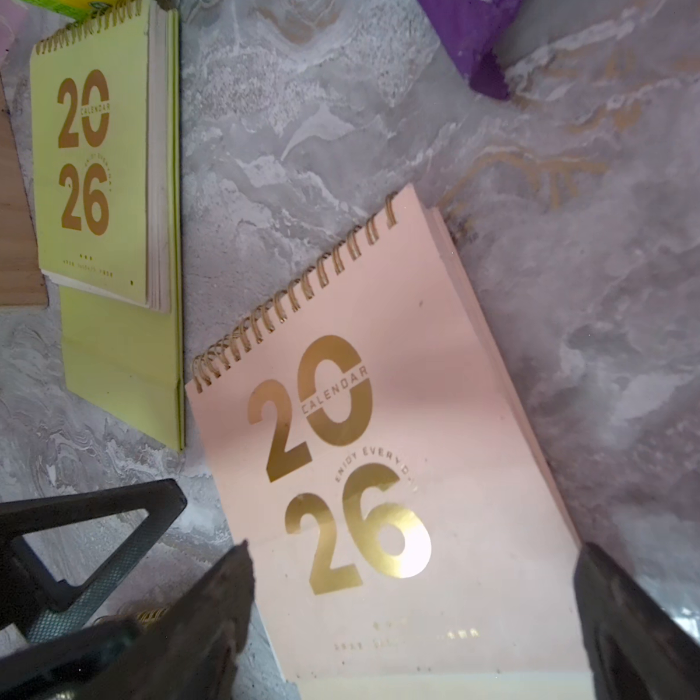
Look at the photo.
### Give the distance from the end effector fingertips to the purple snack packet. Round it.
It's 5 inches.

